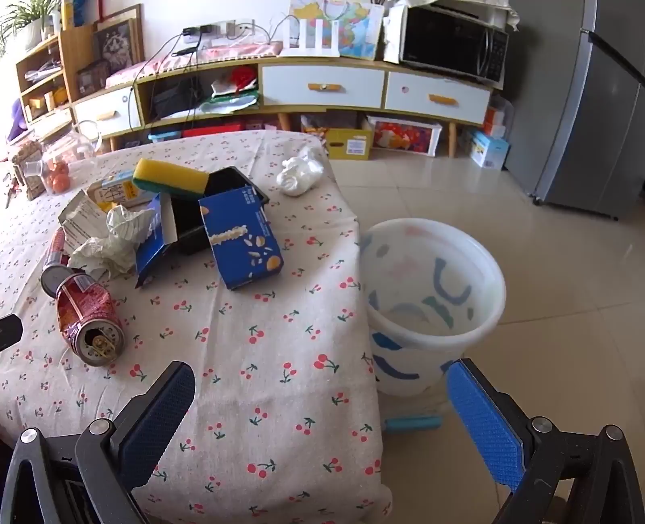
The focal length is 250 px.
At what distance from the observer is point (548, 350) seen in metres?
0.570

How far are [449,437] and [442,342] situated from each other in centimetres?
34.2

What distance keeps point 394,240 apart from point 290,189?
0.153 metres

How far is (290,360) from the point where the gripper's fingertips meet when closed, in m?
0.093

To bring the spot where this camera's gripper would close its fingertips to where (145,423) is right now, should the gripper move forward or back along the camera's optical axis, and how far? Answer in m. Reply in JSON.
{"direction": "back", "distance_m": 0.063}

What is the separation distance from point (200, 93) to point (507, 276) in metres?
1.382

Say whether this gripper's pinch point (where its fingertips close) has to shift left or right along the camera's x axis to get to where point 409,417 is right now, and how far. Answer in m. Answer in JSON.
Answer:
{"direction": "right", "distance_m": 0.121}

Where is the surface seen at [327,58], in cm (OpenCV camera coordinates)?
(2.0, -82.6, 93.8)

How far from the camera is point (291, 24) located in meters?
0.886

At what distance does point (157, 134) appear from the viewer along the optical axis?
3.476 ft

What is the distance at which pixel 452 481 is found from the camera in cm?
38.7

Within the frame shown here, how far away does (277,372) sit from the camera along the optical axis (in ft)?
0.675

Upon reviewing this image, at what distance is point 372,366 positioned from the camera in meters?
0.217

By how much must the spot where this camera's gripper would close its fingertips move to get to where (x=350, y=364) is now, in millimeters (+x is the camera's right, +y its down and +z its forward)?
(20, 34, 80)

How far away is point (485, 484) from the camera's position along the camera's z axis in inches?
14.70

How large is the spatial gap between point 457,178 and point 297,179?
1.013 m

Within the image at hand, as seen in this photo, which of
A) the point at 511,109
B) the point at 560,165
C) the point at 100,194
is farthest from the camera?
the point at 511,109

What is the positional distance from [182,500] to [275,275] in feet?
0.707

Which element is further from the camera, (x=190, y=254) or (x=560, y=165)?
(x=560, y=165)

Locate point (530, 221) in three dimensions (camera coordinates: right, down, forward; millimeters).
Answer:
(848, -196, 972)

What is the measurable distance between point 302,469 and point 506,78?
66.25 inches

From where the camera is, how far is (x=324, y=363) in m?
0.207

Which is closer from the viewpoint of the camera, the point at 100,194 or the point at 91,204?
the point at 91,204

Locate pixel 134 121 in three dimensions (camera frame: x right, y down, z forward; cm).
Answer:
(-80.3, -62.9, 94.9)

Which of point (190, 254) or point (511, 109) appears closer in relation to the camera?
point (190, 254)

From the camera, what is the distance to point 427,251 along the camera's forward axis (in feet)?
1.300

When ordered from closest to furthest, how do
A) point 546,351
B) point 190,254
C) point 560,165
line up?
point 190,254 → point 546,351 → point 560,165
